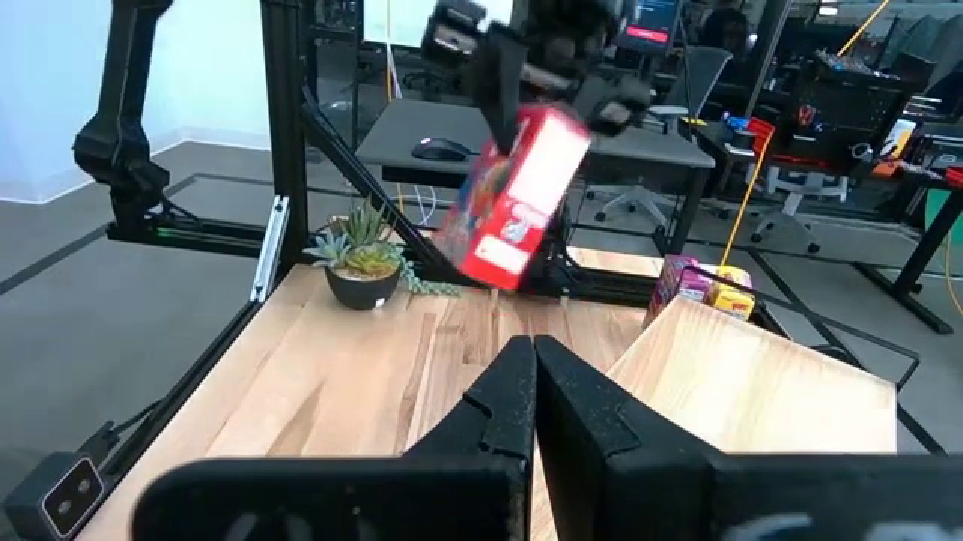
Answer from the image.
Camera distance of the box seen at (486, 239)?

From the look of it, the box seen at (486, 239) is 32.8 centimetres from the camera.

I'd like the real length of the box seen at (486, 239), please.

At its longest, the box seen at (486, 239) measures roughly 12.5 centimetres.

